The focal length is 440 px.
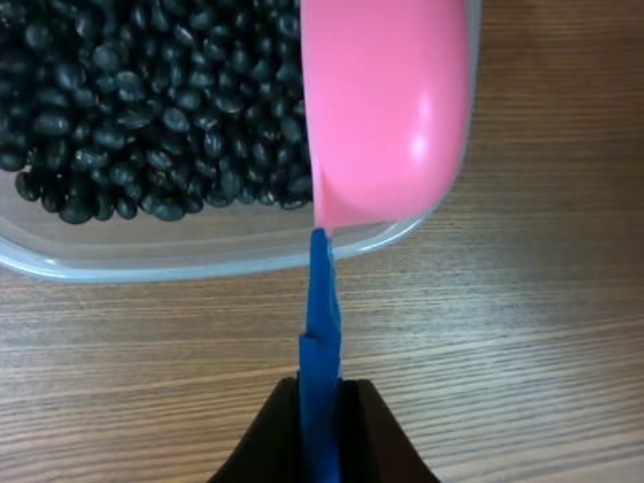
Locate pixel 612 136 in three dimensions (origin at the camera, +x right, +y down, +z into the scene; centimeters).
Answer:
(15.8, -5.7, 23.1)

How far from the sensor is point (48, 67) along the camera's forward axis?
0.135 metres

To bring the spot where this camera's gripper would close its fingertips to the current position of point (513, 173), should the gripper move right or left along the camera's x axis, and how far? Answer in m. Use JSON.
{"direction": "right", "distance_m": 0.101}

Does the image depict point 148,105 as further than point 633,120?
No

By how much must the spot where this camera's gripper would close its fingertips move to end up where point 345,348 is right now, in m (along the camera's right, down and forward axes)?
(0.013, 0.028, 0.160)

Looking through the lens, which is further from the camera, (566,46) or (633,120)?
(633,120)

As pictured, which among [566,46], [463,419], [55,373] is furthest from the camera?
[463,419]

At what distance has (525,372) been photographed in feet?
0.947

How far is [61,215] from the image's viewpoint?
0.144 m

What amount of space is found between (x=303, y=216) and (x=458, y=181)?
9.9 cm

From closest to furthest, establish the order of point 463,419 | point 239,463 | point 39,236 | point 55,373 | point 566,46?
point 239,463 < point 39,236 < point 566,46 < point 55,373 < point 463,419

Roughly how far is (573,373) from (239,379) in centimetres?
22.8

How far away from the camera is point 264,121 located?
16.0cm

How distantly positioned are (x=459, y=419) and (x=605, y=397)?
0.117m

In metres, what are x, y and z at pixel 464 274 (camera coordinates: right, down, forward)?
(0.082, 0.019, 0.249)

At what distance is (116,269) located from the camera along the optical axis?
0.449 feet

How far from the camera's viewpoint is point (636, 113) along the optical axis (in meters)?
0.229

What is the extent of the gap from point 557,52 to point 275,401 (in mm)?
216

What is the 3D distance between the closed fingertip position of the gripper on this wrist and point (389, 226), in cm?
7.0

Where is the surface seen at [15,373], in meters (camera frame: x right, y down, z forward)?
(-0.158, 0.068, 0.224)

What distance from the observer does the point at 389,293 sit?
0.245m

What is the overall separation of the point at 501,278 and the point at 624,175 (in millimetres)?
90

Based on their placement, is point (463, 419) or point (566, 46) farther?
point (463, 419)

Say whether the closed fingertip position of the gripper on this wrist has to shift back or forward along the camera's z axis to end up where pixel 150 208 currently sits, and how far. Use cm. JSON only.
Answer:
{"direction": "forward", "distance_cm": 6.1}

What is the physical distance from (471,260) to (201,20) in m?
0.183

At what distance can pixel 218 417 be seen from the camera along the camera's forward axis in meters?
0.258

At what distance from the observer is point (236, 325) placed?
0.236 metres
